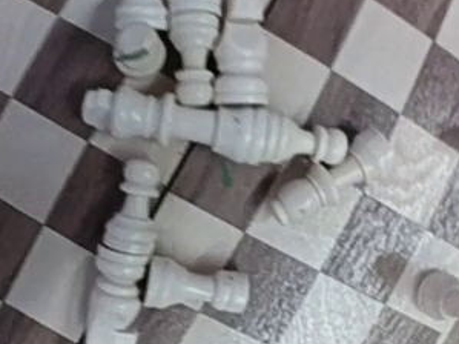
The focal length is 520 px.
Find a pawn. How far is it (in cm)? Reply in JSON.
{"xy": [243, 48], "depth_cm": 15.2}
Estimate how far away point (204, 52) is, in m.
0.156
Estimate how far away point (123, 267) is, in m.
0.149
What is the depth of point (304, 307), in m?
0.169
